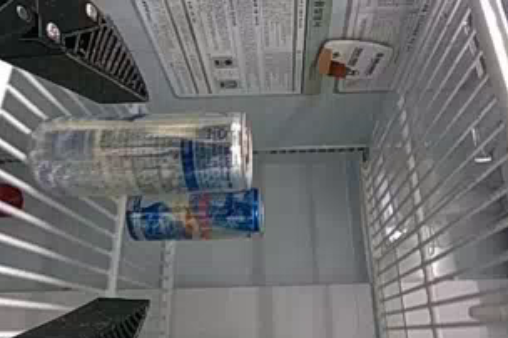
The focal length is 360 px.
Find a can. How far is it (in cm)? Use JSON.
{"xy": [221, 215], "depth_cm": 35.1}
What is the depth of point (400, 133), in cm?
37.6
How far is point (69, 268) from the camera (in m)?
0.51
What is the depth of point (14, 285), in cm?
50.2
